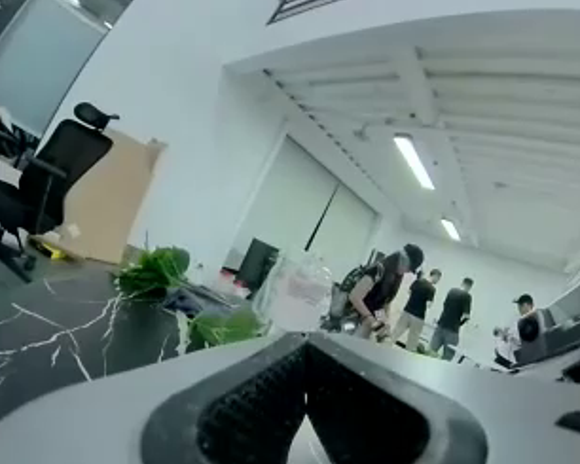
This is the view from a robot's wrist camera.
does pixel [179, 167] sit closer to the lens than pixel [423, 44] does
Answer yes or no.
No.
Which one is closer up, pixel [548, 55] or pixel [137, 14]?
Of the two, pixel [548, 55] and pixel [137, 14], the one nearest the camera is pixel [548, 55].
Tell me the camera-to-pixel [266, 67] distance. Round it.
The depth of pixel [266, 67] is 2.7 m.
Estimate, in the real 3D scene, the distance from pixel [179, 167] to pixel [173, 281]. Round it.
A straight line from pixel [179, 167] to pixel [173, 281] would be 2.7 m long.
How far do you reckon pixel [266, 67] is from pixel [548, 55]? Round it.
The distance from pixel [266, 67] to pixel [548, 55] is 2.5 m.
